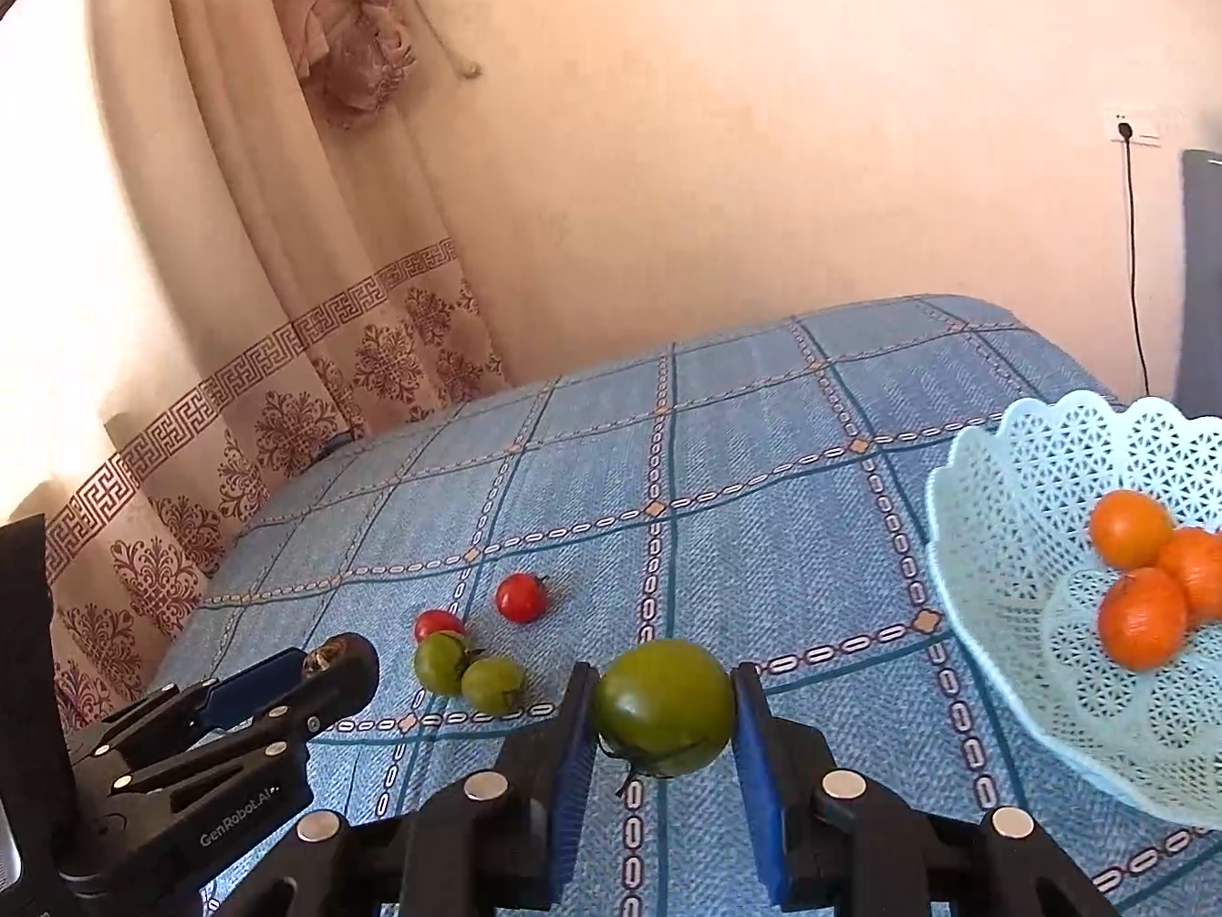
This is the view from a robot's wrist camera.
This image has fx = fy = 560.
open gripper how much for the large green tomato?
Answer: 3.0 cm
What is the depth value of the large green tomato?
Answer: 10.6 cm
